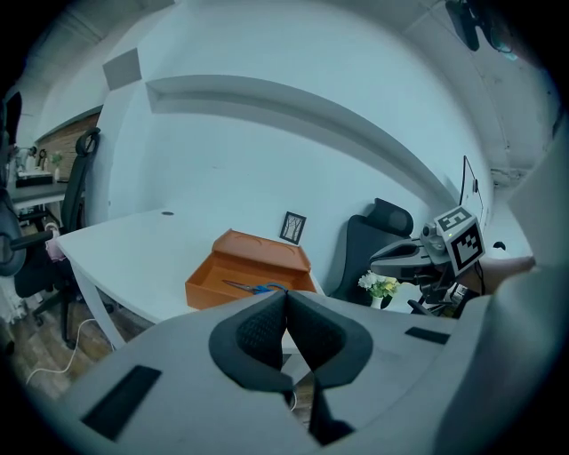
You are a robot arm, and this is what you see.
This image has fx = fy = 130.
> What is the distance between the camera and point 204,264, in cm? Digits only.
29.6
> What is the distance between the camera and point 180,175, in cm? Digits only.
72.4
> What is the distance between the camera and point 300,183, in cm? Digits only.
83.0
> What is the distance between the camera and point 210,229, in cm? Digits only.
69.4
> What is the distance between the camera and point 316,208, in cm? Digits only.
87.7
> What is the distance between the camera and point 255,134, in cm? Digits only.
73.1
